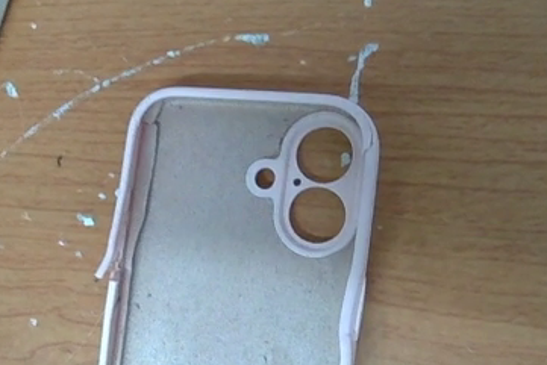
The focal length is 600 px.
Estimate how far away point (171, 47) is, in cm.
19.3
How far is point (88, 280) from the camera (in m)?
0.20
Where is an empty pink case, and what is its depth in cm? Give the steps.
Position in the image: (225, 335)
Edge pixels: (103, 316), (357, 342)
Apparent size = sqrt((357 - 103)**2 + (342 - 316)**2) = 255 px
True size ~ 7.9 cm
Depth = focal length * true size / apparent size = 600 * 7.9 / 255 = 18.6 cm
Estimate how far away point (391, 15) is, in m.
0.17
